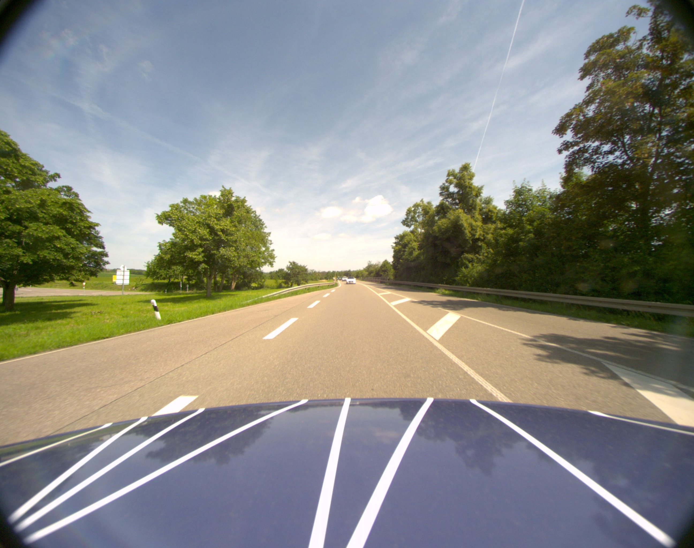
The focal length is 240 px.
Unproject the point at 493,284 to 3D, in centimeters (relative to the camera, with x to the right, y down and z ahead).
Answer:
(1056, 59, 1774)

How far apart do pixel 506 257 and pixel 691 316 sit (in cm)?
1063

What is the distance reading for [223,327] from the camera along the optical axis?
8690 mm

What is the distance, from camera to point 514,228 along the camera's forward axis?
16.6 meters

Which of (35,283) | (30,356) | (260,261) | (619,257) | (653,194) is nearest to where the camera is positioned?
(30,356)

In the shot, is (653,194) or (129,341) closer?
(129,341)

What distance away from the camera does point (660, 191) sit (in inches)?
336

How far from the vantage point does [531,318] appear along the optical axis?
938cm

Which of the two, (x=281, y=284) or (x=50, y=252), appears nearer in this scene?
(x=50, y=252)

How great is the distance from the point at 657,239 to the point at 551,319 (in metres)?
4.73

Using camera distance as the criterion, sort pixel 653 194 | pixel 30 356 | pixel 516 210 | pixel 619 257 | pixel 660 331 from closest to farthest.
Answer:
1. pixel 30 356
2. pixel 660 331
3. pixel 653 194
4. pixel 619 257
5. pixel 516 210

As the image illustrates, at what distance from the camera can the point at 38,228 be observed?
11281mm

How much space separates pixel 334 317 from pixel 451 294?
13.3 meters

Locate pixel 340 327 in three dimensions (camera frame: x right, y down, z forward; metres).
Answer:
(-0.25, 1.61, 7.80)

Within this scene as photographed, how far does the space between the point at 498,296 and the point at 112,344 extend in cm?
1676

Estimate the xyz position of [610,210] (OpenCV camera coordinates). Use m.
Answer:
(10.58, -2.65, 9.85)

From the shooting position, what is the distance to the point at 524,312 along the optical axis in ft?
35.9

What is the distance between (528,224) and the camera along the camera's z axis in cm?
1608

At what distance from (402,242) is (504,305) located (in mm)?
27493

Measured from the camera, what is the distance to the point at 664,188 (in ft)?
27.2

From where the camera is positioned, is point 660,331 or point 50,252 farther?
point 50,252

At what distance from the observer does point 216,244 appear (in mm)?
23932

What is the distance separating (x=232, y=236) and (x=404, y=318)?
20.9m
